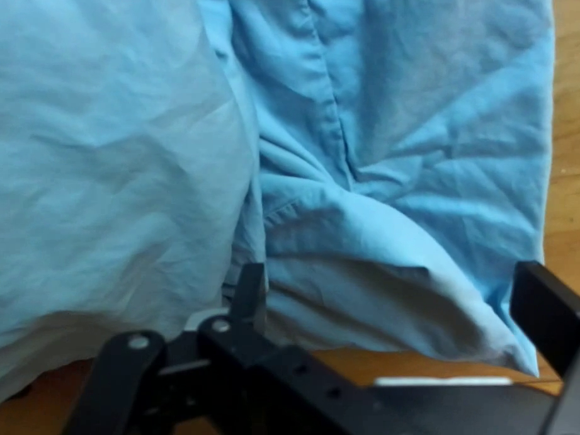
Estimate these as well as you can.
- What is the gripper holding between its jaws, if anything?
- Nothing, the jaws are open
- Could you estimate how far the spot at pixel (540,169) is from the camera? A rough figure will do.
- The camera is separated from the spot at pixel (540,169) by 20 centimeters.
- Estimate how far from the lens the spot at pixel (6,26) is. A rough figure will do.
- Relative to the camera, the spot at pixel (6,26) sits at a depth of 15 centimeters.
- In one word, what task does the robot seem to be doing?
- Folding
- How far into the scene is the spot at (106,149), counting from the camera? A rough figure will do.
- The camera's distance to the spot at (106,149) comes out to 17 centimeters.
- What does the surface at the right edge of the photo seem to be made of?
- Wood
